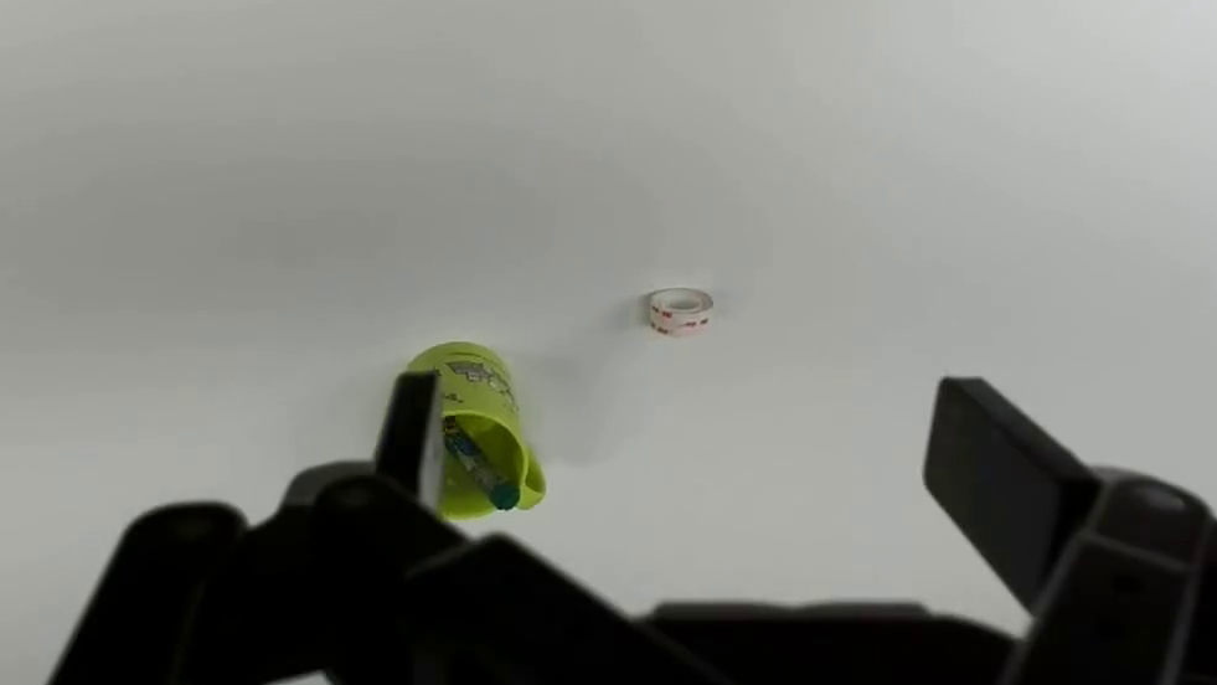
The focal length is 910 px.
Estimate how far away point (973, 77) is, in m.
0.609
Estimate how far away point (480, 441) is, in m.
0.656
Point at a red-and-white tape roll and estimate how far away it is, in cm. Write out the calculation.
Location: (677, 307)
Endpoints: (649, 312), (711, 312)
Size in the image = 711 - 649 = 62 px
True size ≈ 4.2 cm
Distance = focal length * true size / size in the image = 910 * 4.2 / 62 = 61.6 cm
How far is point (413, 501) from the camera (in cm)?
11.5
